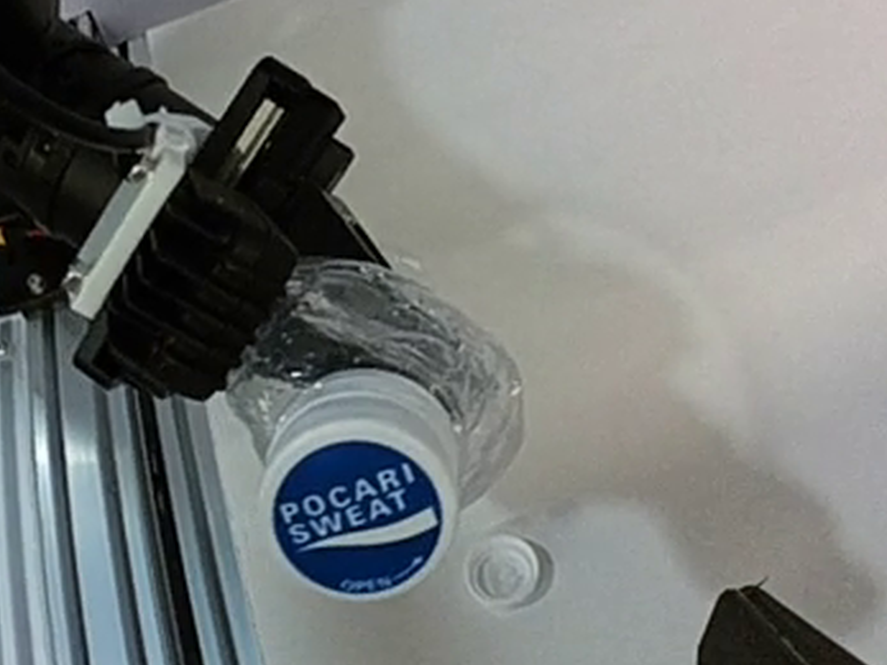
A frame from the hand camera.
If this photo were flipped vertically, top to bottom, would the white cap seen at x=507, y=574 be on the left or right side of the bottle cap seen at x=359, y=489?
right

From the camera's view, a person staring at the bottle cap seen at x=359, y=489 hears 'look at the white cap seen at x=507, y=574'. Which way do they turn, right or left?
right

